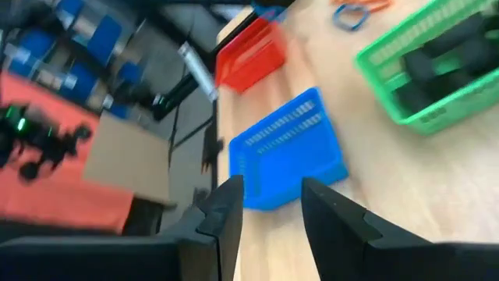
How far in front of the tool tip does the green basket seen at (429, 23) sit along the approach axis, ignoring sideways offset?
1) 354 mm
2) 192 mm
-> 2)
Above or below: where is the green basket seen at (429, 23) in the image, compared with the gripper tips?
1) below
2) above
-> 2)
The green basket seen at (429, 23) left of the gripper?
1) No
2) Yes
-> 1)
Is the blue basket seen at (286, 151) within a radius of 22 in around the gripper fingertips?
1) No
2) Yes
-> 2)
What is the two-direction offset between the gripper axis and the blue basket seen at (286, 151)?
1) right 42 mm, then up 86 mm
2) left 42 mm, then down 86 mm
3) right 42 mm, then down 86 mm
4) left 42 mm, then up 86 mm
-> 3)
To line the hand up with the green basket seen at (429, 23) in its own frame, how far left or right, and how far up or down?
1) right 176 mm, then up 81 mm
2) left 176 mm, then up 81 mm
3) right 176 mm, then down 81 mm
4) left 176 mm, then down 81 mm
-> 1)
